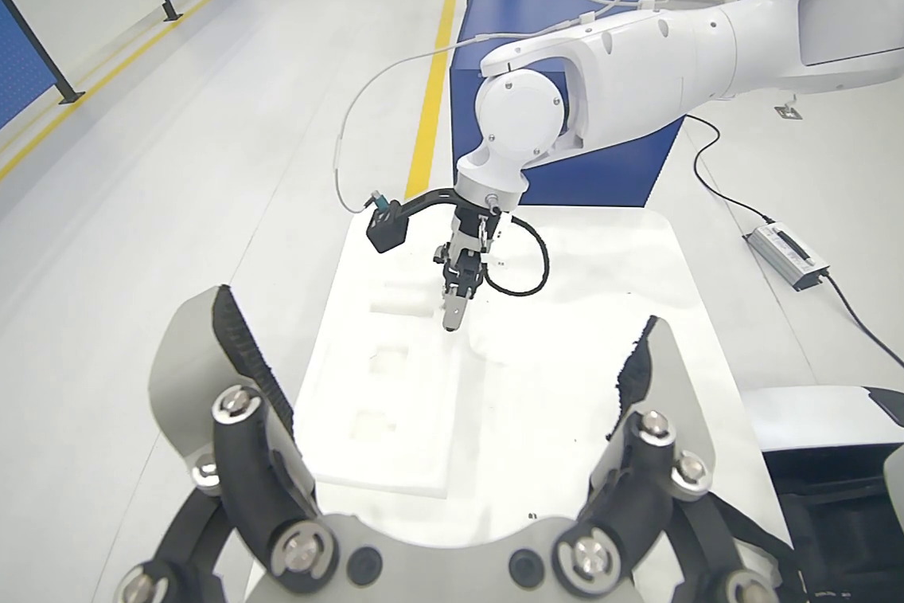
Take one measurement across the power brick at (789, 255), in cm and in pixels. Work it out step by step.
Physical size ≈ 29.1 cm
Endpoints: (759, 226), (819, 284)
Size in pixels = sqrt((819 - 759)^2 + (284 - 226)^2) = 83 px
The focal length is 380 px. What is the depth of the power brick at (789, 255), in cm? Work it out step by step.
Distance = focal length * physical size / size in pixels = 380 * 29.1 / 83 = 133.2 cm
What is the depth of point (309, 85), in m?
2.313
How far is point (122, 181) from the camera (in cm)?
184.0
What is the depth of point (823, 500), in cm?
66.9
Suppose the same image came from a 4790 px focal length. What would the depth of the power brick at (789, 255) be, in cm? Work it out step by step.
Distance = focal length * physical size / size in pixels = 4790 * 29.1 / 83 = 1679.4 cm
